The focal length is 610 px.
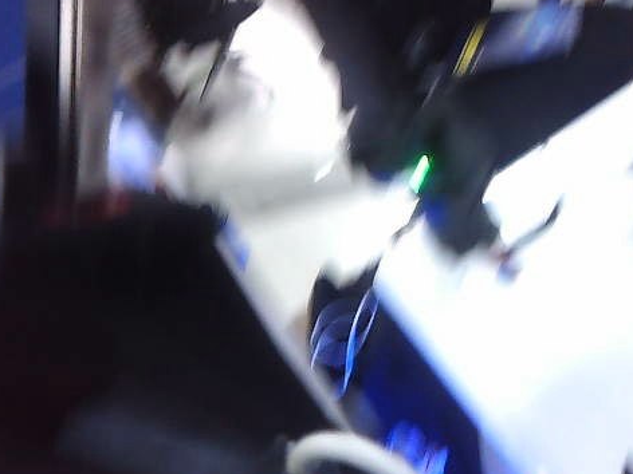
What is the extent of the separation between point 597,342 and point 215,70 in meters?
3.47

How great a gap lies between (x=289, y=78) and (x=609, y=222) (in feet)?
10.59

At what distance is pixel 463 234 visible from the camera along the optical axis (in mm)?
468

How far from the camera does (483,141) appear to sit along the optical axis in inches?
17.20

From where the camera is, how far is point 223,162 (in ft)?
10.12

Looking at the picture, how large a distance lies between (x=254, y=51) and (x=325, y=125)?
93.0cm

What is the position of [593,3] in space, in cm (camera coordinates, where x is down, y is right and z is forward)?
(-51.3, 60.6, 128.5)

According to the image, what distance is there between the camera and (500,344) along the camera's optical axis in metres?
0.41

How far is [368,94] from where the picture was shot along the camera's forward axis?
0.39 m

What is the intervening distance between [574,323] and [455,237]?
0.11m

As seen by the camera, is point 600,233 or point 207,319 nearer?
point 207,319

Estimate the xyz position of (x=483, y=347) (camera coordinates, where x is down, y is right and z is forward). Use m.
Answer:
(0.076, 0.115, 0.414)

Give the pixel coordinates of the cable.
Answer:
[376, 470]

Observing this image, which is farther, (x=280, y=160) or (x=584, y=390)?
(x=280, y=160)

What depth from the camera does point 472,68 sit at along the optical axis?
52.57 inches

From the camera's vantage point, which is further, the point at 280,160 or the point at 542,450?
the point at 280,160

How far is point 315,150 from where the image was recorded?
2.74m

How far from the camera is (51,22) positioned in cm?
13.1
